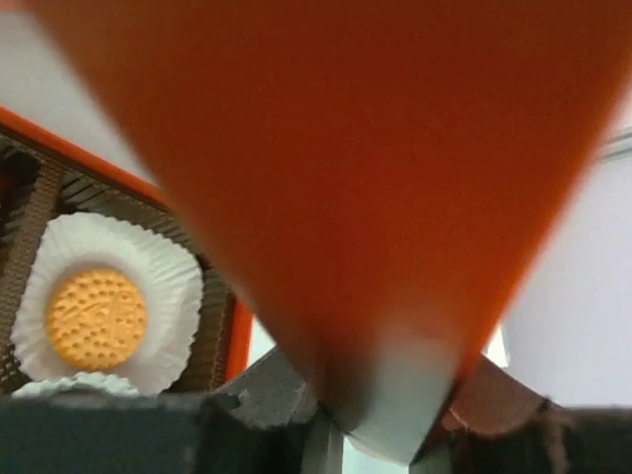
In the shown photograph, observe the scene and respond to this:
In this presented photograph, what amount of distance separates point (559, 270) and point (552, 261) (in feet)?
0.057

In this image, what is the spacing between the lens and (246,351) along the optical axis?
0.283 m

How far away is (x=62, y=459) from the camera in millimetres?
33

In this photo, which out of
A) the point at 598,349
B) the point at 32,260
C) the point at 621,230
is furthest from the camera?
the point at 621,230

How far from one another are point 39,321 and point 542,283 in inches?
25.33

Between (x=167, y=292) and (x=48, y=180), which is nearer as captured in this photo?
(x=48, y=180)

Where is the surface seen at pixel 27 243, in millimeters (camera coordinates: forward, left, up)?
(226, 111, -3)

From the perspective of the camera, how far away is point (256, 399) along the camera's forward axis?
0.075 m

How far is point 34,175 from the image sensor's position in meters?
0.237

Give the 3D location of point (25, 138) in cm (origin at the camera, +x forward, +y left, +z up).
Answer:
(22.7, 11.2, 3.9)

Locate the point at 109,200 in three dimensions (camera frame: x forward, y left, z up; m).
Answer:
(0.264, 0.094, 0.017)

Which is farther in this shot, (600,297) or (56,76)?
(600,297)

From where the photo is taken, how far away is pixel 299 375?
0.085 meters

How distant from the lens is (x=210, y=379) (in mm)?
278

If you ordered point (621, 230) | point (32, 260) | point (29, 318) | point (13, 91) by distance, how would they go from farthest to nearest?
point (621, 230) → point (13, 91) → point (29, 318) → point (32, 260)

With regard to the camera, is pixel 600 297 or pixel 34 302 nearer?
pixel 34 302

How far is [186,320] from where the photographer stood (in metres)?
0.302

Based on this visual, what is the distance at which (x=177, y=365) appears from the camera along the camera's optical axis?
0.290 meters

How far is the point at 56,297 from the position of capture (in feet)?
0.855

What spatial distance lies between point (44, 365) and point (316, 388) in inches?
8.27

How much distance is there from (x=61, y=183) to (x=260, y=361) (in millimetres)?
187

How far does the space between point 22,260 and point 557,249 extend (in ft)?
2.248

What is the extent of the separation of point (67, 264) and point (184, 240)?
0.057 meters
